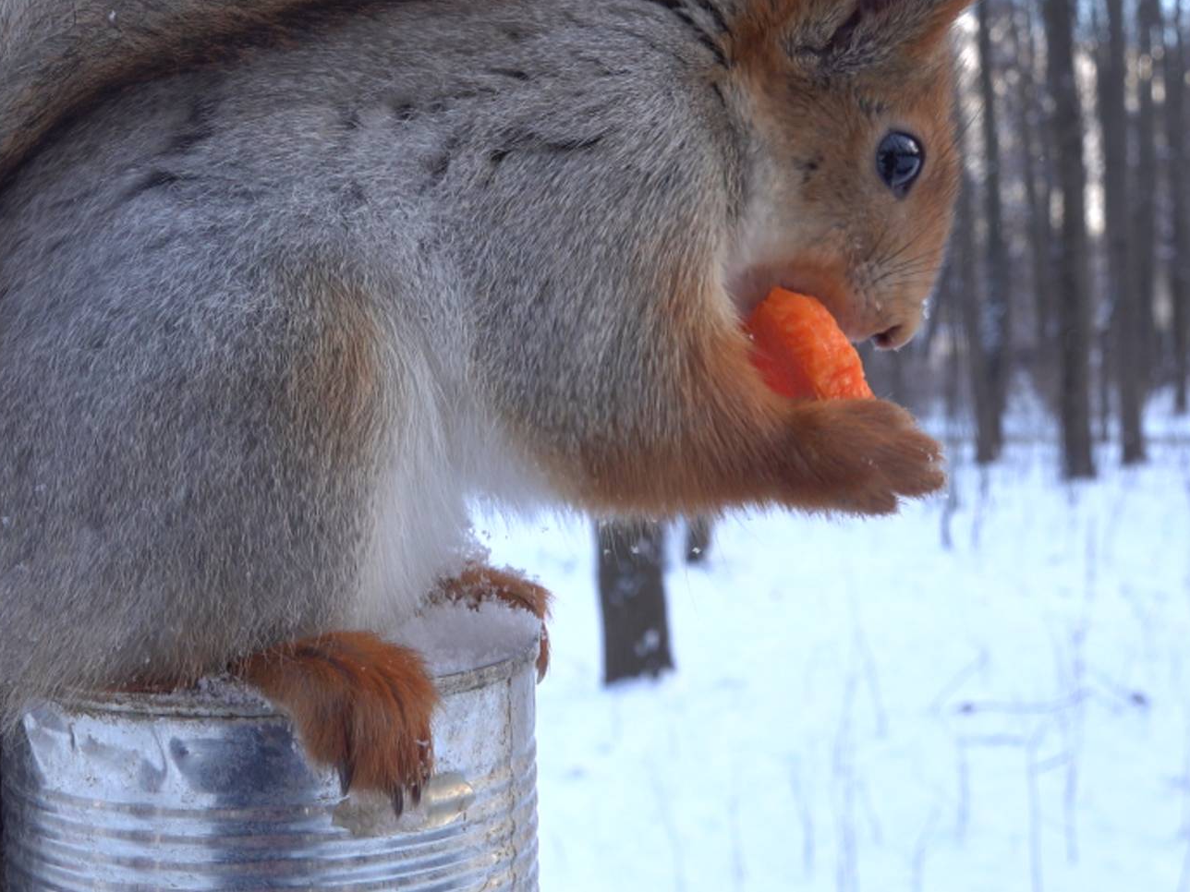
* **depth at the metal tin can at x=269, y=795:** 305 mm
